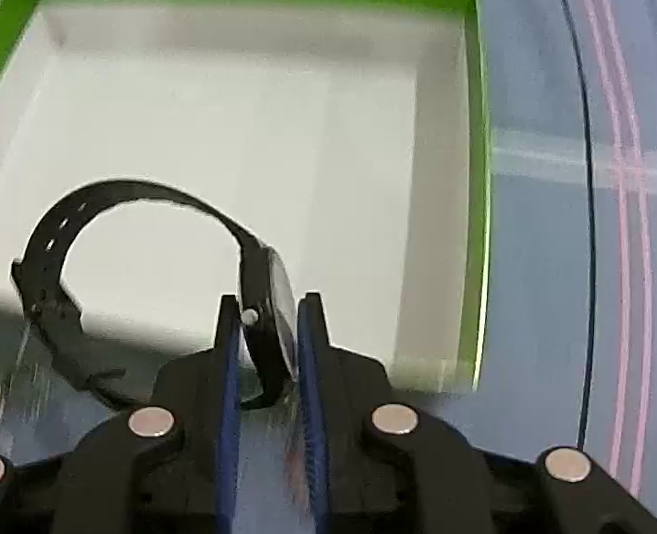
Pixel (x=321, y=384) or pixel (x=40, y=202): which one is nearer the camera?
Pixel (x=321, y=384).
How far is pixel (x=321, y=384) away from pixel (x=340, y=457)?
Around 0.017 meters.
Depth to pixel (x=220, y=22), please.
Around 0.316 meters.
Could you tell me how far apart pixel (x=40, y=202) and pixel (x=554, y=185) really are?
Around 0.299 meters.
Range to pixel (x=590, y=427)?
Around 0.256 meters.
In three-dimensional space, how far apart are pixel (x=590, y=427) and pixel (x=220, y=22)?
Around 0.311 meters.
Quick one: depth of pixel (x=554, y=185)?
Around 0.303 meters.
